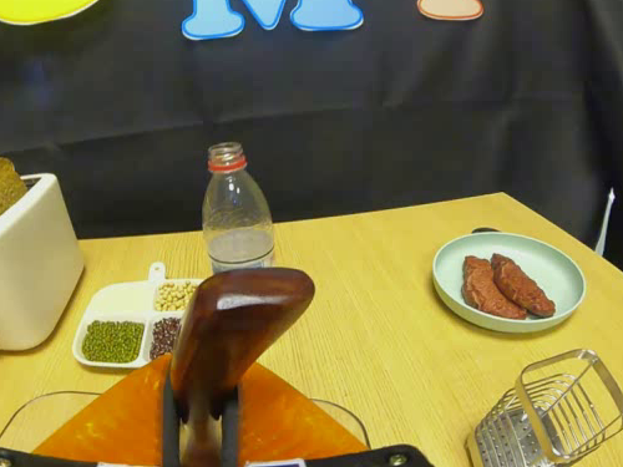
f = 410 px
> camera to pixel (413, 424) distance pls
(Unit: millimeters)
about 314 mm
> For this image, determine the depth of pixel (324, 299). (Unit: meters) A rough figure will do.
about 0.50 m
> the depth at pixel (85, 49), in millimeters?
about 570 mm
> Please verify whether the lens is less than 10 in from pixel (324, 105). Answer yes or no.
no
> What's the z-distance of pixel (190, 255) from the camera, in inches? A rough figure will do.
about 23 in
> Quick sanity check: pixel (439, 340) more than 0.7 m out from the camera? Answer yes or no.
no
